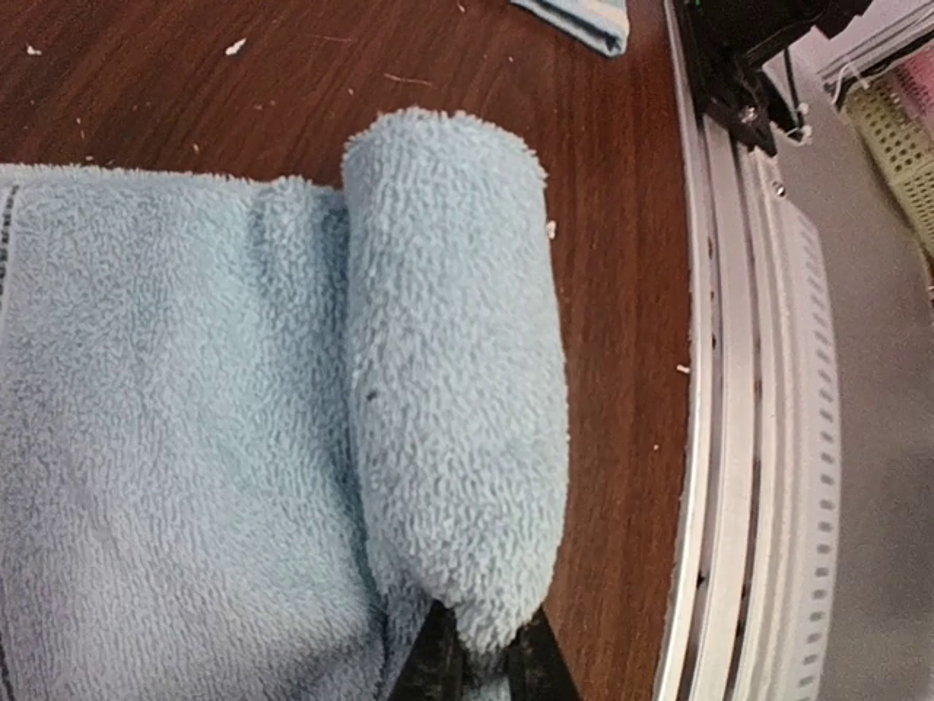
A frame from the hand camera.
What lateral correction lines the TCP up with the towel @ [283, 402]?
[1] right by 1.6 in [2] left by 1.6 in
[2] left by 1.6 in
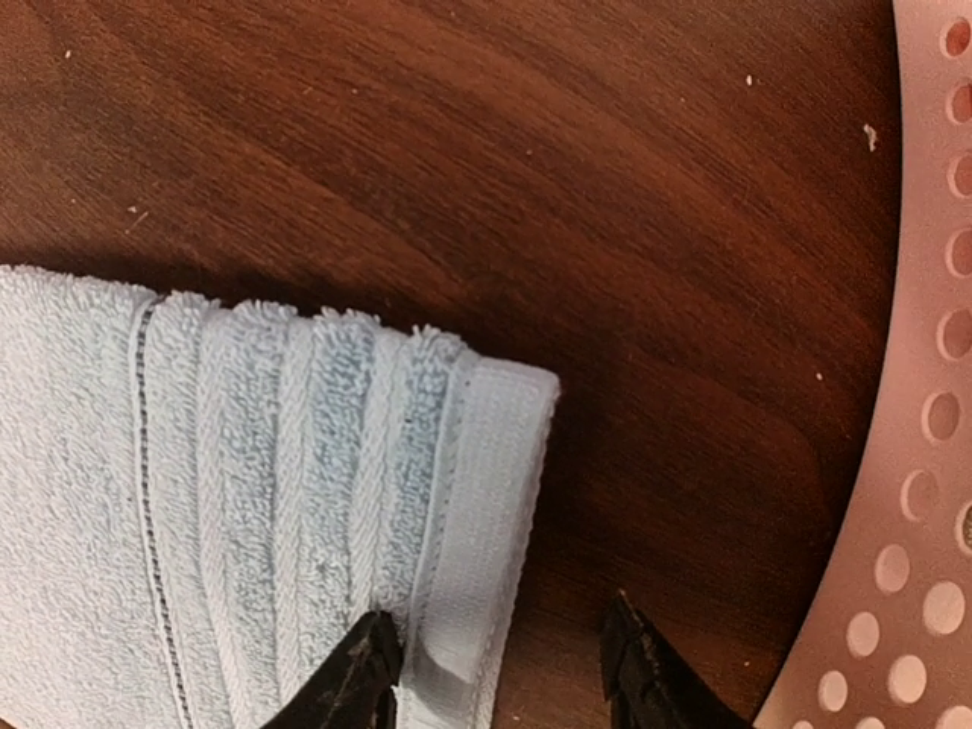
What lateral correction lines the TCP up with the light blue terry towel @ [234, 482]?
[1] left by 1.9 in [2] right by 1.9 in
[1] left by 1.9 in
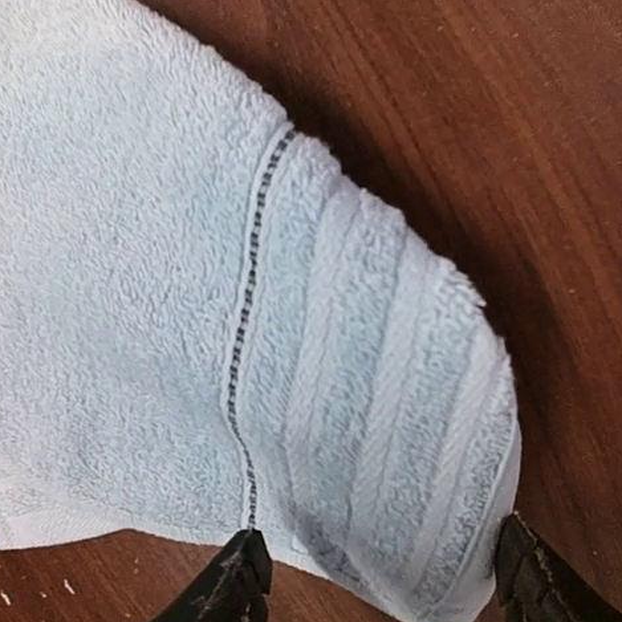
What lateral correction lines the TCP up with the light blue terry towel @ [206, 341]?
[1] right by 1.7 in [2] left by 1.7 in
[2] left by 1.7 in
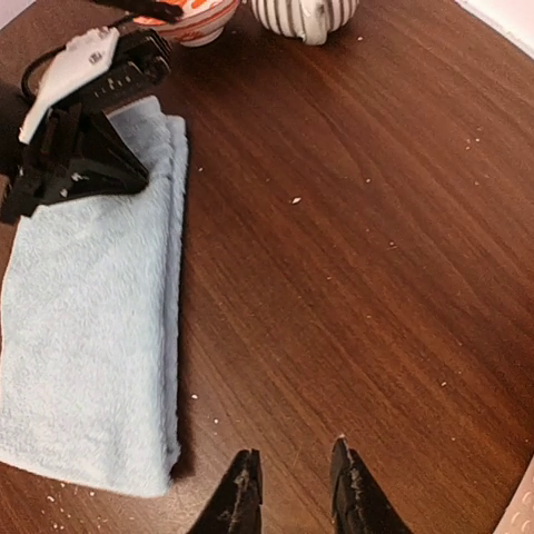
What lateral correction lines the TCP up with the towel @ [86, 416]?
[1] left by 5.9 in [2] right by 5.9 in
[1] left by 5.9 in
